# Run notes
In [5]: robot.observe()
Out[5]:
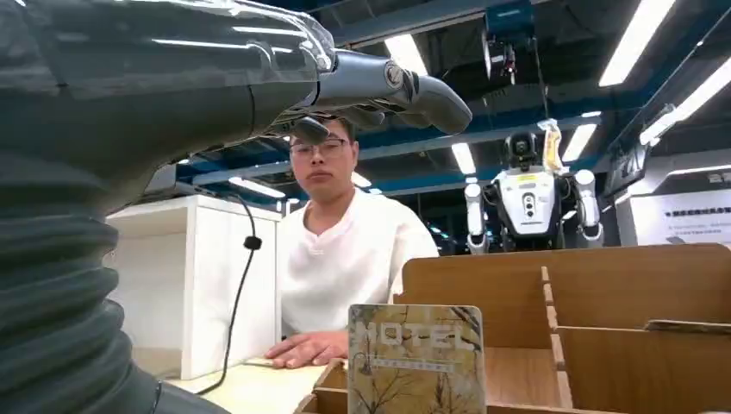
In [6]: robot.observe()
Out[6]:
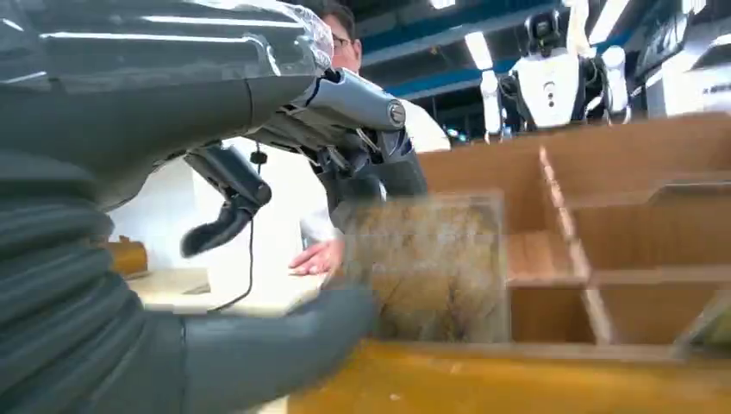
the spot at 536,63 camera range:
1087 millimetres
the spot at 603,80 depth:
1033 millimetres
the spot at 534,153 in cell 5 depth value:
1213 millimetres
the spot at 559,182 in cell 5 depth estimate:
1145 millimetres
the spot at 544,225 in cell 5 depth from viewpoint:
1124 millimetres
